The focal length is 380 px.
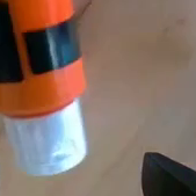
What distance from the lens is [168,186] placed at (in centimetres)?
9.1

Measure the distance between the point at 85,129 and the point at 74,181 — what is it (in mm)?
24

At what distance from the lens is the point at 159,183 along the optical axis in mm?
96

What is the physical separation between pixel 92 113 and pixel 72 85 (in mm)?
35

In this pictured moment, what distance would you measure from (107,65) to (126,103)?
0.058 ft

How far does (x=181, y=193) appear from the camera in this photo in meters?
0.085

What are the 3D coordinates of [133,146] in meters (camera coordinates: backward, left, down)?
(-0.158, -0.014, 0.020)

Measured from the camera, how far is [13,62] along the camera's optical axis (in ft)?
0.352

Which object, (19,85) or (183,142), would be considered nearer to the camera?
(19,85)

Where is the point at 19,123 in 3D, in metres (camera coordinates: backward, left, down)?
(-0.120, 0.026, 0.008)

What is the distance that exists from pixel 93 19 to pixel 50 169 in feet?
0.183

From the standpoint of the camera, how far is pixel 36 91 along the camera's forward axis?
0.112 m

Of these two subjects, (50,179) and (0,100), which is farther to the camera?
(50,179)

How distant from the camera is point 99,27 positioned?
13.9 cm

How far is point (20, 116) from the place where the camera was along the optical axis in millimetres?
116

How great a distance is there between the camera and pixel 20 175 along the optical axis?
15.3cm
